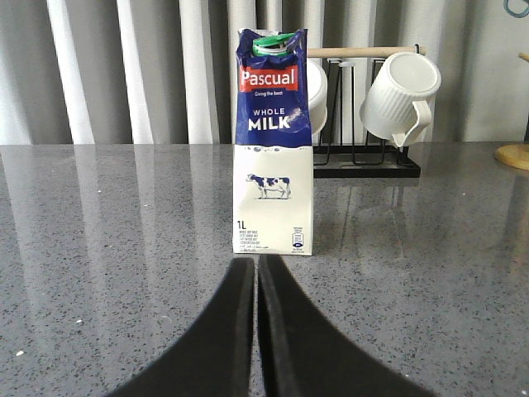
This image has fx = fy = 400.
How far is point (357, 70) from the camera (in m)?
0.682
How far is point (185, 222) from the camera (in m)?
0.459
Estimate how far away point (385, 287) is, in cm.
33.8
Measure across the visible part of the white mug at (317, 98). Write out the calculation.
True size ≈ 10.3 cm
Opposite edges: (316, 62), (319, 133)
Size in the image = √((319 − 316)² + (133 − 62)²) = 71 px
